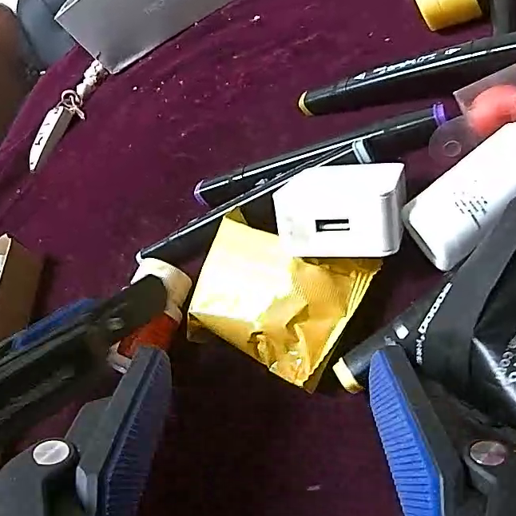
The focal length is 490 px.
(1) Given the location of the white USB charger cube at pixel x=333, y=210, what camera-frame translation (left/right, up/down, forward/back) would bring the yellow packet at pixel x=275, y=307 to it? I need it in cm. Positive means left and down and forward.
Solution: (-2.0, -3.7, -2.0)
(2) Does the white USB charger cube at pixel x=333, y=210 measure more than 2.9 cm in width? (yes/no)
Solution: Yes.
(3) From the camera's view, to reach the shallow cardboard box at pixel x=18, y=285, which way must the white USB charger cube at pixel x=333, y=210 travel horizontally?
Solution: left
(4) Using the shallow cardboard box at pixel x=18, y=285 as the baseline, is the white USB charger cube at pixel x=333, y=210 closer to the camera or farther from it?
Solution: closer
